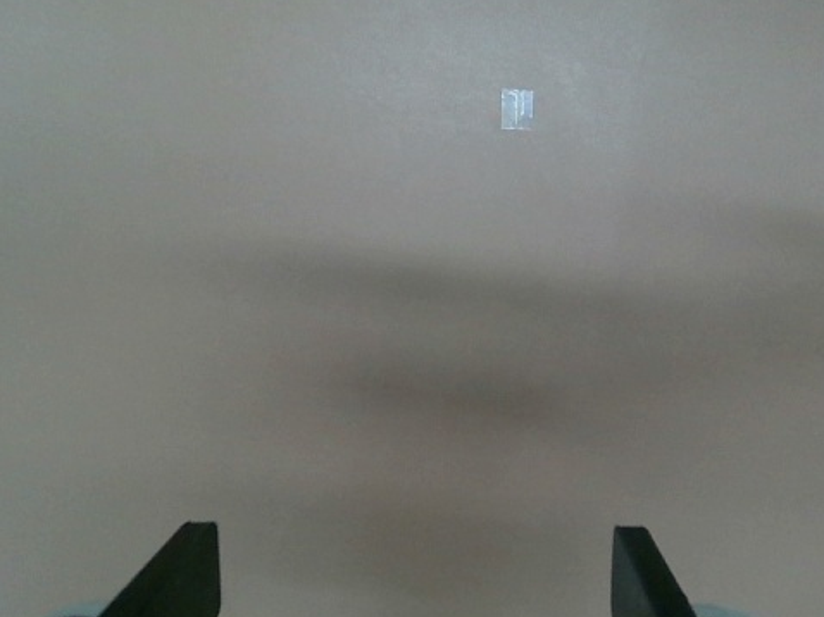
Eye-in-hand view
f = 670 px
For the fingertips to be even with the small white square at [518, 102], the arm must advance 14.4 in.
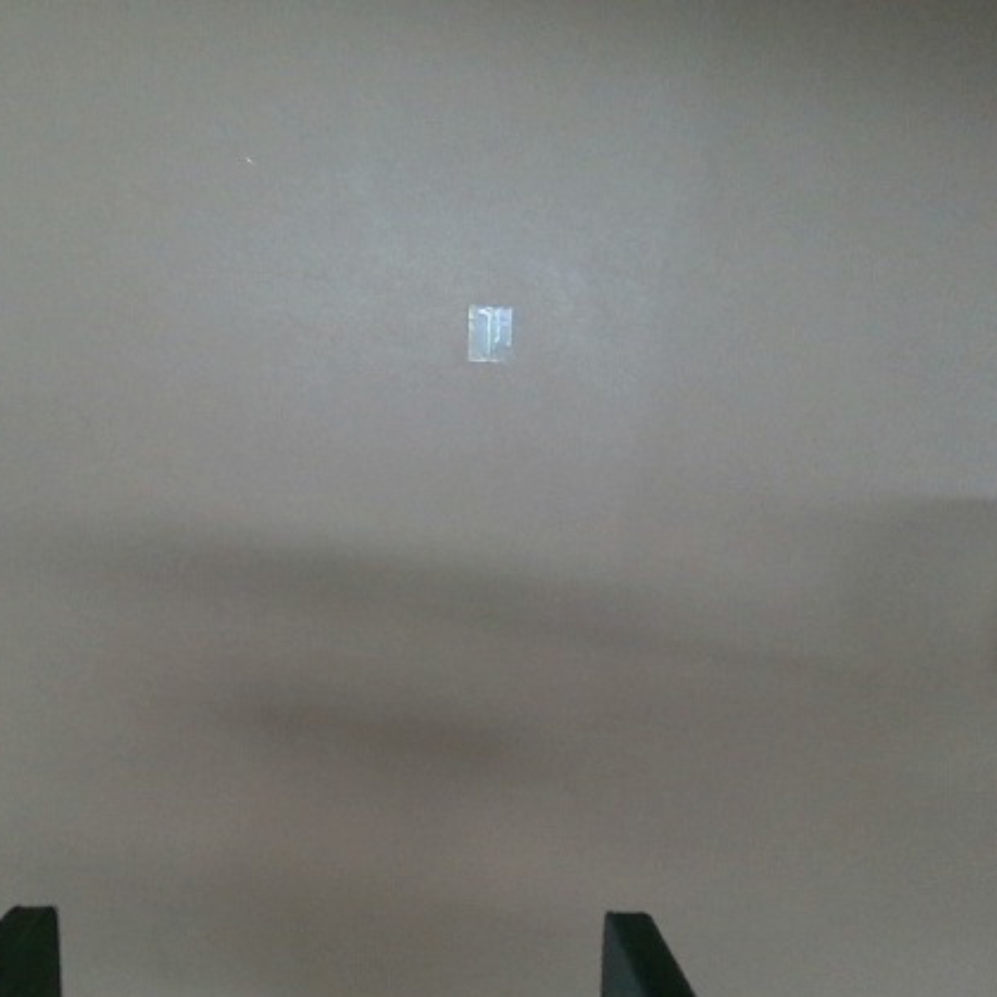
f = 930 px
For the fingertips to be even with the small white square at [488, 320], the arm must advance 14.5 in.
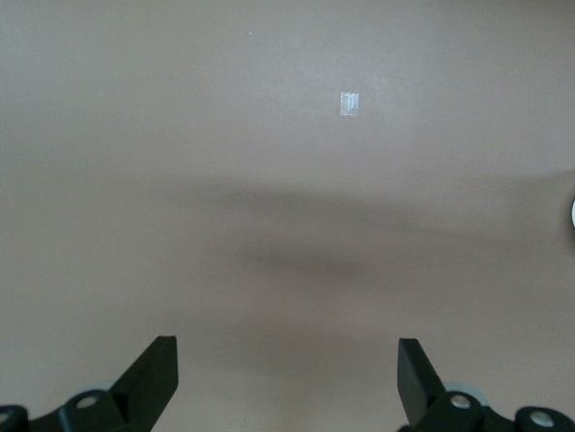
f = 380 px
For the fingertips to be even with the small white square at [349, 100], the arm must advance 14.4 in.
